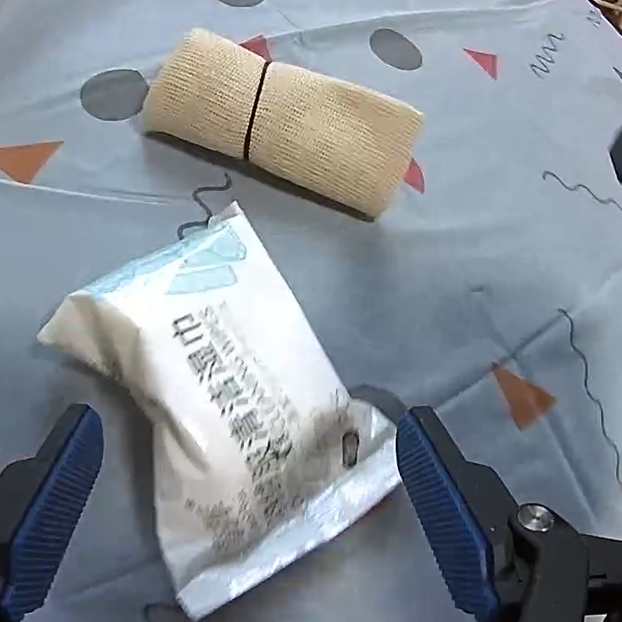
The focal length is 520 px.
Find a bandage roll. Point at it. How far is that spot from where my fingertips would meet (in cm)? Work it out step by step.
Where the fingertips would meet: at (246, 407), depth ~ 13.1 cm
Bandage roll: at (282, 121), depth ~ 19.2 cm
Forward = object depth - fingertip depth = 19.2 - 13.1 = 6.1 cm
Right of the fingertips ~ 1.4 cm
Down from the fingertips ~ -9.3 cm
Total distance = sqrt(forward**2 + right**2 + down**2) = sqrt(6.1**2 + 1.4**2 + (-9.3)**2) = 11.2 cm
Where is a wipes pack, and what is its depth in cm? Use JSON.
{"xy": [223, 427], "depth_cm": 13.7}
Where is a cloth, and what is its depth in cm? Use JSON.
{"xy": [420, 276], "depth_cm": 20.3}
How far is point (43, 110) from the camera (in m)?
0.21
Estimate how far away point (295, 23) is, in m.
0.26
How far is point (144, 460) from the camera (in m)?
0.16
